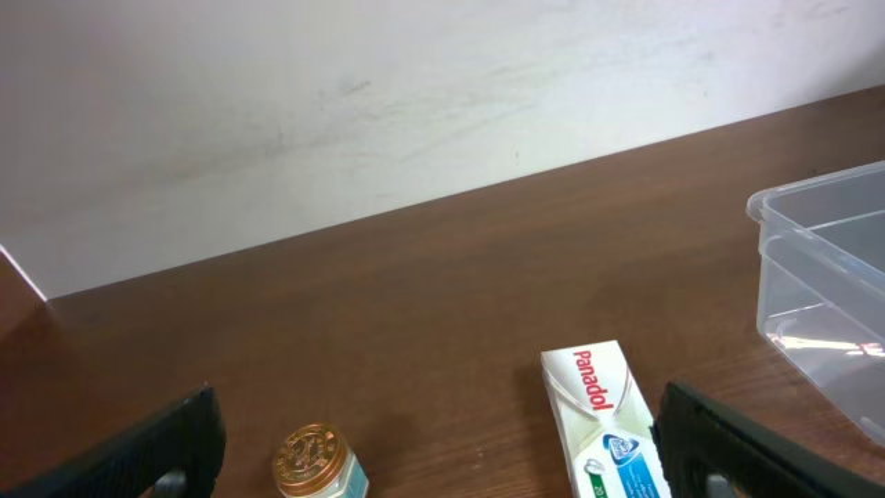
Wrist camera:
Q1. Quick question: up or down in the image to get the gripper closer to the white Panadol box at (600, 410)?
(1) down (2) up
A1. (1) down

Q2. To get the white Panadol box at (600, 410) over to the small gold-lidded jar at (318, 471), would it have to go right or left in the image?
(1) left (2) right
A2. (1) left

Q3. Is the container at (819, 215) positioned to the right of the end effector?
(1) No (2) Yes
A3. (2) Yes

